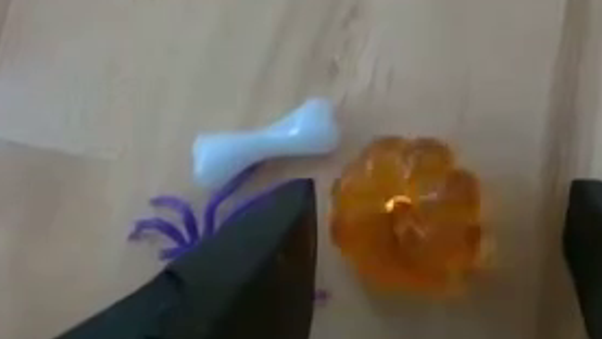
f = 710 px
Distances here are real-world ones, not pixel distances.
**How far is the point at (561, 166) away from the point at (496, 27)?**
1 inch

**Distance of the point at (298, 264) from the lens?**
4 inches

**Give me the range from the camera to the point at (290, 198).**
4 inches

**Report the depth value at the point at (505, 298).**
4 inches

